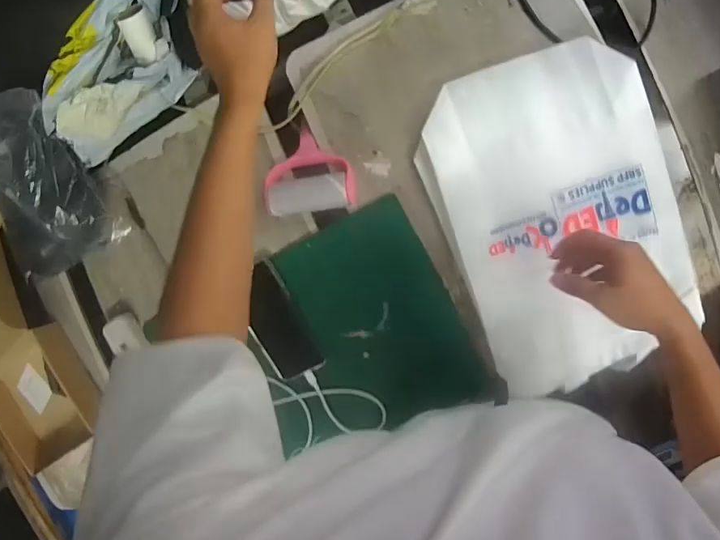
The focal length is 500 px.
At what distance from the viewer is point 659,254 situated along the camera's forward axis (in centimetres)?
56.7

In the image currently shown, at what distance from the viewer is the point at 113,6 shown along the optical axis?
0.51m

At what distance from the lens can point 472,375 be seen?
0.66m

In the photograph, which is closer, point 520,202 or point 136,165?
point 520,202

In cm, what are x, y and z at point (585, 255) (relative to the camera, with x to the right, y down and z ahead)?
(22.2, -1.0, 46.2)

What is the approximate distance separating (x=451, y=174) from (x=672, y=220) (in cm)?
29.9

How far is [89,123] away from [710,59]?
86.1 centimetres

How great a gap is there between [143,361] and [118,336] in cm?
40.0

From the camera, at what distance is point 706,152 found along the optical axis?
548mm

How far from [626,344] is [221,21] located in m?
0.61

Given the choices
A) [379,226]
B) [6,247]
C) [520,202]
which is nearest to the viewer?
[520,202]

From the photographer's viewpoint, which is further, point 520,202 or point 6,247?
point 6,247

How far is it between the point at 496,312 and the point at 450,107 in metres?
0.26

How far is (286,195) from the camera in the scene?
25.74 inches

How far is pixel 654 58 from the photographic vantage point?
534 mm

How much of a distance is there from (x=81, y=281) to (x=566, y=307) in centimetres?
74.1

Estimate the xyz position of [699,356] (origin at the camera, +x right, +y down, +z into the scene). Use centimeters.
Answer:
(29.2, 8.8, 36.0)

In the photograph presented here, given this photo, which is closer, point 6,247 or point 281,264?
point 281,264

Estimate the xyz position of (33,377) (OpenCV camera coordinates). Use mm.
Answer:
(-616, 228, 792)

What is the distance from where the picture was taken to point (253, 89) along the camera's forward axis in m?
0.41

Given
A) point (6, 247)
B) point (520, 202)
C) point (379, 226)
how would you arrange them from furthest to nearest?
point (6, 247) → point (379, 226) → point (520, 202)

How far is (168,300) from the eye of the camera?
440 millimetres

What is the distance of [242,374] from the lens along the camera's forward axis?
0.36 meters
